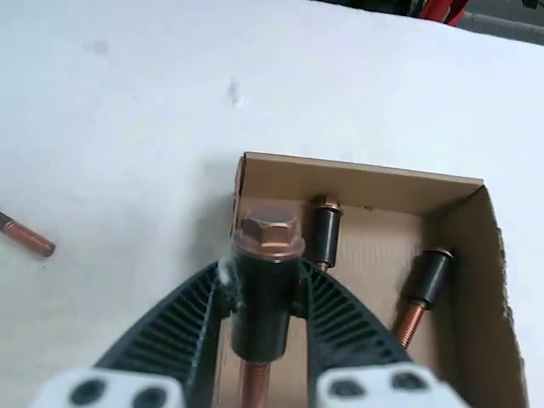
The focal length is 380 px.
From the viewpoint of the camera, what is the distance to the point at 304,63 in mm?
357

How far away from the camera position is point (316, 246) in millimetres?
260

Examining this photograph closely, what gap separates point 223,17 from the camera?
366mm

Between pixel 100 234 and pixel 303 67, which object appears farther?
pixel 303 67

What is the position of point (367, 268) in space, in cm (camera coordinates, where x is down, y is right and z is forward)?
(4.6, 6.3, 27.4)

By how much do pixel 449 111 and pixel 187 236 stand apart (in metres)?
0.267

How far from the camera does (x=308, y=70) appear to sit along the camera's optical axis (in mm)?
353

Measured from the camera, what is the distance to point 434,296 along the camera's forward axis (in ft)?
0.825

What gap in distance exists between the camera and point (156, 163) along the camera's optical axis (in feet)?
0.943

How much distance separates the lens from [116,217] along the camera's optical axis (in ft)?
0.866

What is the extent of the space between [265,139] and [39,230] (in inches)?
6.83

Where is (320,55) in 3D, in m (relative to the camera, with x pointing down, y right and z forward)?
(-0.141, 0.038, 0.364)

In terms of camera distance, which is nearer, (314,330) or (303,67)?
(314,330)

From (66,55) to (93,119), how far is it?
71 millimetres

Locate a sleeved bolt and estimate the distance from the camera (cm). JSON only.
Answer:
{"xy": [269, 238], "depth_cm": 11.6}

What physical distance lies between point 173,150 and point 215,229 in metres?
0.072

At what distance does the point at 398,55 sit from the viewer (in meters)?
0.381

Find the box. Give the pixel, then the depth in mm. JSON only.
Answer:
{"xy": [357, 189], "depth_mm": 261}

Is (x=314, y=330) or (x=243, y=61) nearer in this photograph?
(x=314, y=330)
